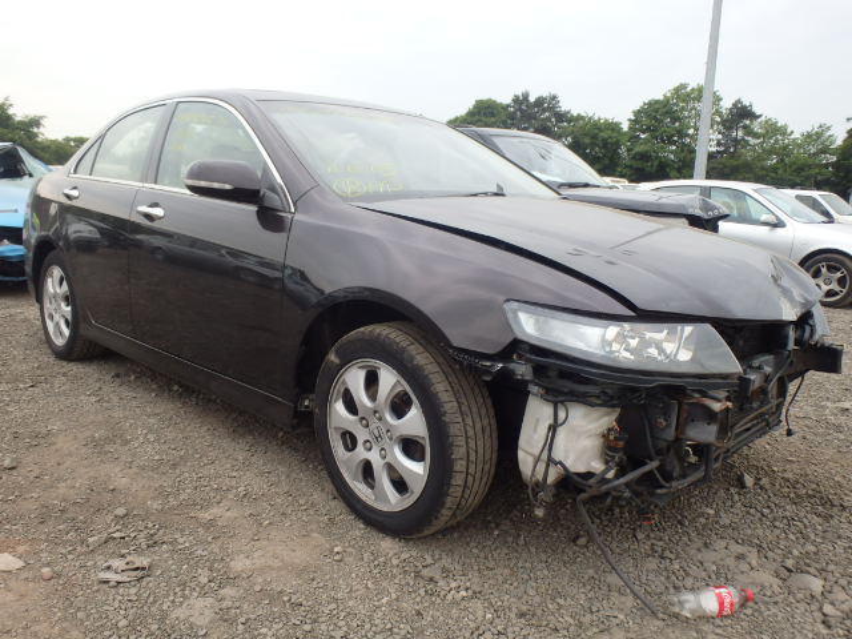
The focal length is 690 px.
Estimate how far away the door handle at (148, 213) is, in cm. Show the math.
Edge pixels: (138, 214), (164, 210)
Physical span ≈ 10.9 cm
Span in pixels = √((164 − 138)² + (214 − 210)²) = 26 px
Depth = focal length × physical span / span in pixels = 690 × 10.9 / 26 = 289.3 cm
